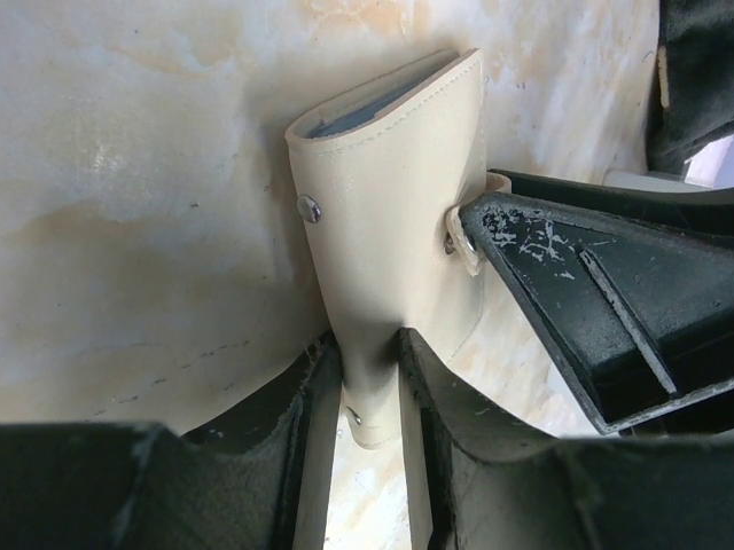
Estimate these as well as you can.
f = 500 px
Depth reading at the spot at (291, 252)?
1. 8 cm
2. 13 cm
3. 20 cm
Answer:
2.
What distance separates the spot at (242, 236) from the camera?
1. 6 cm
2. 12 cm
Answer:
2.
What's the depth of the spot at (540, 267) in this frame?
1. 7 cm
2. 15 cm
Answer:
2.
